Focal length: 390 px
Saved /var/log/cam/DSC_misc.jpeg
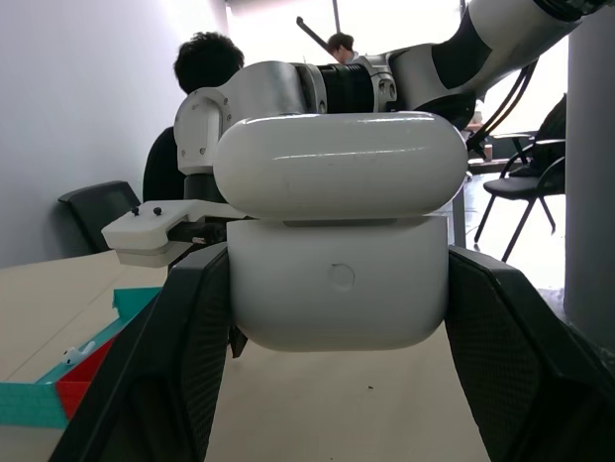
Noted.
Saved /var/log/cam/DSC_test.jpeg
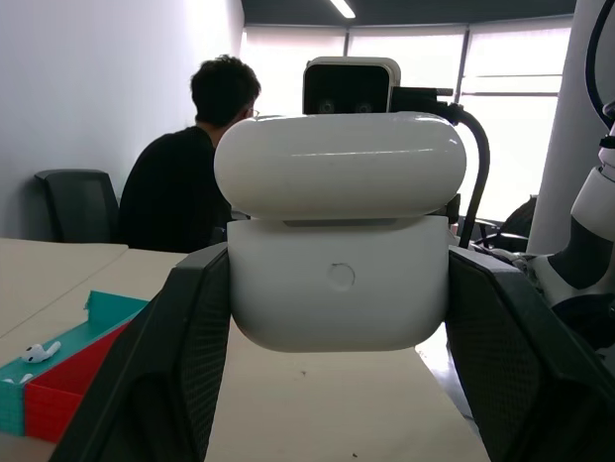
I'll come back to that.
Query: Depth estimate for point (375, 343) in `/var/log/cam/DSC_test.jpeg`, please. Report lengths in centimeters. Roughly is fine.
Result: In camera coordinates, point (375, 343) in `/var/log/cam/DSC_test.jpeg` has a depth of 9 cm.
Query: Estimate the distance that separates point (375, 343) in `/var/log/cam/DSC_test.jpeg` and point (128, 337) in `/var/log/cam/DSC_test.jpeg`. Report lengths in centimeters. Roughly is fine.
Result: The 3D distance between point (375, 343) in `/var/log/cam/DSC_test.jpeg` and point (128, 337) in `/var/log/cam/DSC_test.jpeg` comes to 5 cm.
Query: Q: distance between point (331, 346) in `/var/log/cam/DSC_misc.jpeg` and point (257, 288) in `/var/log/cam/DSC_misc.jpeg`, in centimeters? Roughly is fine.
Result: The distance separating point (331, 346) in `/var/log/cam/DSC_misc.jpeg` and point (257, 288) in `/var/log/cam/DSC_misc.jpeg` is roughly 2 cm.
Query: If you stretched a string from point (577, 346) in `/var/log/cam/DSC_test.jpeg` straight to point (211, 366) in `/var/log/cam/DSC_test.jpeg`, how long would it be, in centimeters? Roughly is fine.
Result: Between point (577, 346) in `/var/log/cam/DSC_test.jpeg` and point (211, 366) in `/var/log/cam/DSC_test.jpeg`, the distance is 6 cm.
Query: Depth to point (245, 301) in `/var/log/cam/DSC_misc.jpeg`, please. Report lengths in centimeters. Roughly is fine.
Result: In camera coordinates, point (245, 301) in `/var/log/cam/DSC_misc.jpeg` has a depth of 9 cm.
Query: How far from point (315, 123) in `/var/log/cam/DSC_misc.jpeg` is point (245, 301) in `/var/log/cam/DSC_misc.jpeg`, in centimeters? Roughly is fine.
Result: Point (315, 123) in `/var/log/cam/DSC_misc.jpeg` lies at a distance from point (245, 301) in `/var/log/cam/DSC_misc.jpeg` of about 4 cm.
